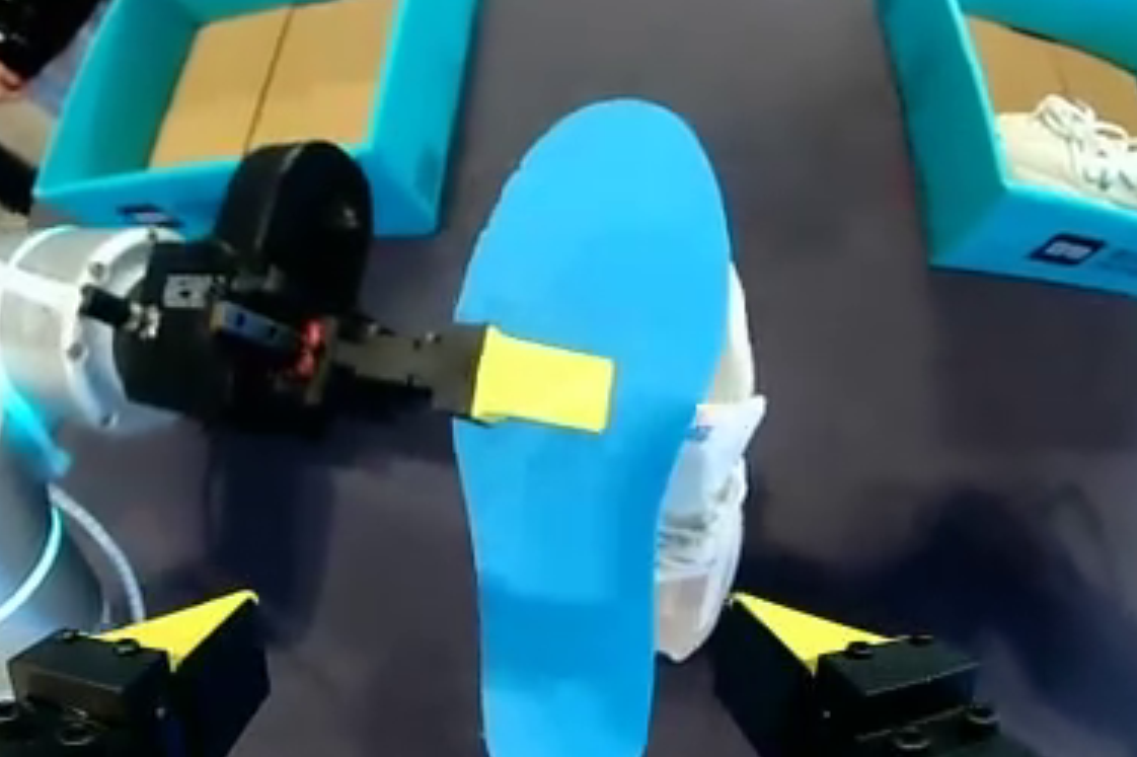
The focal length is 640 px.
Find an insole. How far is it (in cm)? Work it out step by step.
Position in the image: (606, 241)
Edges: (457, 427), (669, 467)
Apparent span = sqrt((669 - 457)^2 + (467 - 427)^2) = 216 px
Actual span: about 6.7 cm
Distance from the camera = focal length * actual span / apparent span = 640 * 6.7 / 216 = 19.9 cm
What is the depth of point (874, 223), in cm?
44.1
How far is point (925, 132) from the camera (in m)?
0.41
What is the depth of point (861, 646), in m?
0.08
